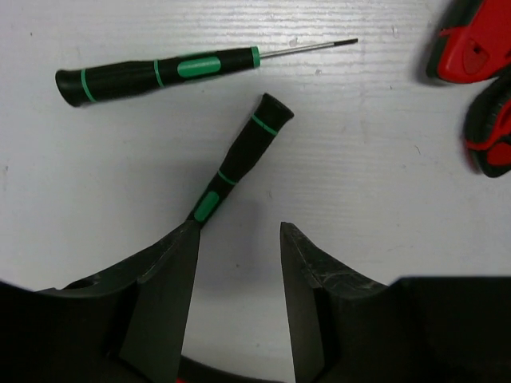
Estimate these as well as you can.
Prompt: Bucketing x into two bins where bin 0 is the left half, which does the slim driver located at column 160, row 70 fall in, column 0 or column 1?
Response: column 0

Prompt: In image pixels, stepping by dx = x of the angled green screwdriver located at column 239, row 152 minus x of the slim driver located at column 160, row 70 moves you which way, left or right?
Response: right

